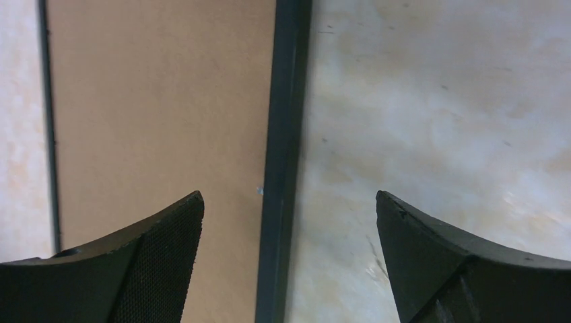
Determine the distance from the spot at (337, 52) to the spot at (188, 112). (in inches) 5.2 inches
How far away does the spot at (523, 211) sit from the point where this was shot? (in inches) 5.4 inches
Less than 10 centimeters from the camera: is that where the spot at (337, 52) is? No
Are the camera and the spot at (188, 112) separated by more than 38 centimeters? No
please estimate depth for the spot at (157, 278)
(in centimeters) 9.6 centimeters
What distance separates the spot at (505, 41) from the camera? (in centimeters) 13.3 centimeters
